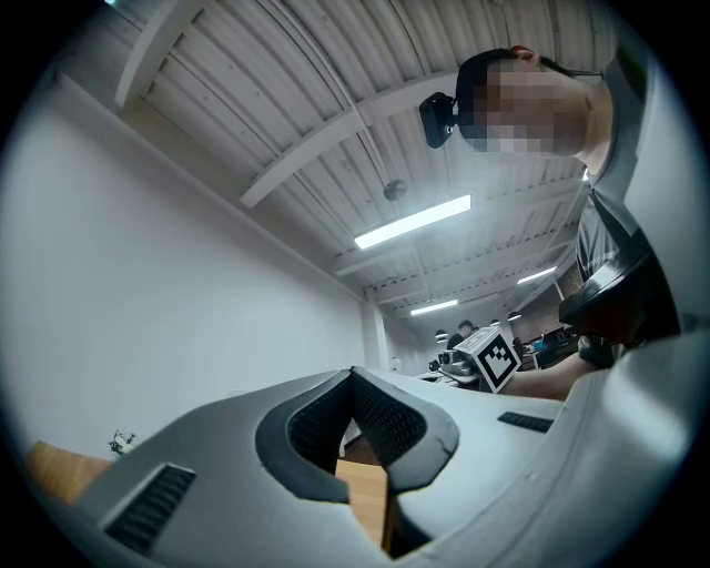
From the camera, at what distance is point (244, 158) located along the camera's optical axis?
1175 mm

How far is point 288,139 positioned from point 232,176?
2.201 feet

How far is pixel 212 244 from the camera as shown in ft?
3.75

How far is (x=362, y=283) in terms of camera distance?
11.368 ft

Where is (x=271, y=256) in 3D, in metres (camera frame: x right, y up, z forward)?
(-0.880, 0.254, 1.689)

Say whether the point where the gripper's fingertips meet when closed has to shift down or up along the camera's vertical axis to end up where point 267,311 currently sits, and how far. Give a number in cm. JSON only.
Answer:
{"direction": "down", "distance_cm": 24.3}

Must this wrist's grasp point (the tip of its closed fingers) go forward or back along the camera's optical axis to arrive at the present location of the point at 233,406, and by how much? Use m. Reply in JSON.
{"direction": "back", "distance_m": 0.050}

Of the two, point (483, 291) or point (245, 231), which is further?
point (483, 291)

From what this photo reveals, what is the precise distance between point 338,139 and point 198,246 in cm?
135.7

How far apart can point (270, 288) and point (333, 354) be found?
3.992 ft

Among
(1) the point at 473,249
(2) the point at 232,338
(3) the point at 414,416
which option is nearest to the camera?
(3) the point at 414,416

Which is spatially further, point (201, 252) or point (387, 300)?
point (387, 300)

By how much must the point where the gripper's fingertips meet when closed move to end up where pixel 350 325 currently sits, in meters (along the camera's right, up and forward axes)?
(-0.055, -0.705, 2.617)

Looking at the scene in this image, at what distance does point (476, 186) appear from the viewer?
155.9cm

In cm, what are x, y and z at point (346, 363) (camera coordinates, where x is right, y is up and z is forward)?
(-9.1, -123.6, 232.7)

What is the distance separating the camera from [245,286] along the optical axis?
134.1cm

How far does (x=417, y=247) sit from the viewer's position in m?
2.39

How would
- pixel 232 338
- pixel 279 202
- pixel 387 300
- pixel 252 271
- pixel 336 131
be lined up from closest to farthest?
pixel 336 131 < pixel 232 338 < pixel 252 271 < pixel 279 202 < pixel 387 300

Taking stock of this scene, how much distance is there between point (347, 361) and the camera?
2371 mm

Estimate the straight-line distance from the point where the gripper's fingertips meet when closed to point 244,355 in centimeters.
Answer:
147.0

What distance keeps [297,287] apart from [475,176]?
2437mm

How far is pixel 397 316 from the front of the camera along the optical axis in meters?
4.53

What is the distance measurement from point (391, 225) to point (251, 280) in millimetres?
1356

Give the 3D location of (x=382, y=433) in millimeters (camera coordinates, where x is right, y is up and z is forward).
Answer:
(15, -79, 68)

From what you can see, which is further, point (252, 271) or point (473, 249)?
point (473, 249)

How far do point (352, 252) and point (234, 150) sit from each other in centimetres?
191.9

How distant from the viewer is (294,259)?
2015mm
